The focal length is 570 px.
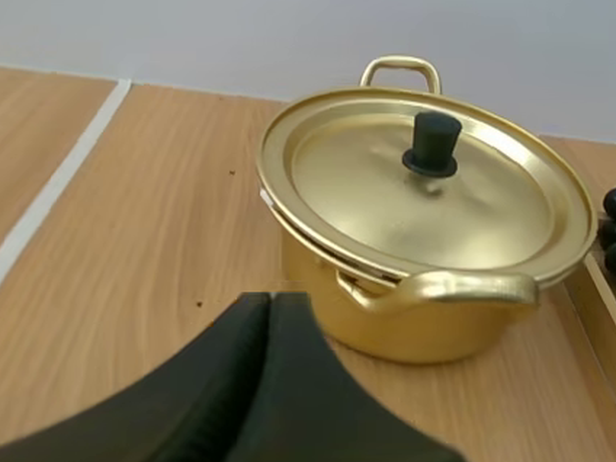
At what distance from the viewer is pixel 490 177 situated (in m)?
0.283

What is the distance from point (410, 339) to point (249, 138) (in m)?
0.230

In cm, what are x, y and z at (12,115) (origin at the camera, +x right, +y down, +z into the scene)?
(-21.8, -8.6, 42.2)

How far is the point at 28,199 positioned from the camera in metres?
0.348

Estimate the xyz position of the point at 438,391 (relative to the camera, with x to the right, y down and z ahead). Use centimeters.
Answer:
(6.2, 7.6, 27.2)

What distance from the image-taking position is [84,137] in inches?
16.11

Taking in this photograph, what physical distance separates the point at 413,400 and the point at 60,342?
16.5 cm

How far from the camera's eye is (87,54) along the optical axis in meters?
0.469

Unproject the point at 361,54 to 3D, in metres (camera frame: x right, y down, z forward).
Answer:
(0.044, -0.146, 0.455)

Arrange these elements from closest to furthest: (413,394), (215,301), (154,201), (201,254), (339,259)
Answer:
(339,259), (413,394), (215,301), (201,254), (154,201)

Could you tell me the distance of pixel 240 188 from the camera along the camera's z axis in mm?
381

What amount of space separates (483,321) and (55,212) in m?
0.250

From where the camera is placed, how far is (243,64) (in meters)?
0.467

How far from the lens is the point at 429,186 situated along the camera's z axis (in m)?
0.266

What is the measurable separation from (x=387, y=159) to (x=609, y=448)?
16.9 centimetres

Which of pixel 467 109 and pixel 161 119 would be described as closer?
pixel 467 109

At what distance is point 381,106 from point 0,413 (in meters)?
0.242

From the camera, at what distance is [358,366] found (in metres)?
0.278

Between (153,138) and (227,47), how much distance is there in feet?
0.341

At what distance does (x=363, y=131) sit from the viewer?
0.310m

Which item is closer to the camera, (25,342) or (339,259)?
(339,259)

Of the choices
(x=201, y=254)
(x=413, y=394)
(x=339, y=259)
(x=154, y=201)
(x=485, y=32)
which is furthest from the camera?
(x=485, y=32)

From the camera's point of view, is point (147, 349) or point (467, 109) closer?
point (147, 349)
